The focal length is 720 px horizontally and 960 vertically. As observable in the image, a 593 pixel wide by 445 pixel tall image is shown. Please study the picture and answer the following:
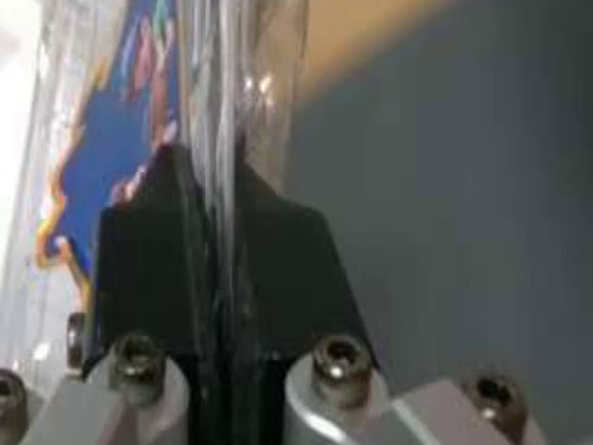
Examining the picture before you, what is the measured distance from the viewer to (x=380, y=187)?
0.35m

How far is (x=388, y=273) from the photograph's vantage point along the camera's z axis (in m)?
0.32

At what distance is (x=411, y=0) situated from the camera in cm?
39.9

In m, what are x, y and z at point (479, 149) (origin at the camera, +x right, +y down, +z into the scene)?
(0.075, -0.024, 0.327)

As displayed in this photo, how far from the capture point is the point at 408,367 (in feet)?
0.97

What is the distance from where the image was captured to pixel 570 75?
31.7 cm

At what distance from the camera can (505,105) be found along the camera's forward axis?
1.079ft

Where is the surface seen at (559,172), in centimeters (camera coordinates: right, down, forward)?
(9.7, -1.5, 29.9)

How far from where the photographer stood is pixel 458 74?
0.35m

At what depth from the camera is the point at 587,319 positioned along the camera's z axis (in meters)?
0.27

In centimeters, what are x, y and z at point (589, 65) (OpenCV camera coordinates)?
(11.4, -4.8, 31.3)

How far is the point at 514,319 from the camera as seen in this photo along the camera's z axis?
283mm
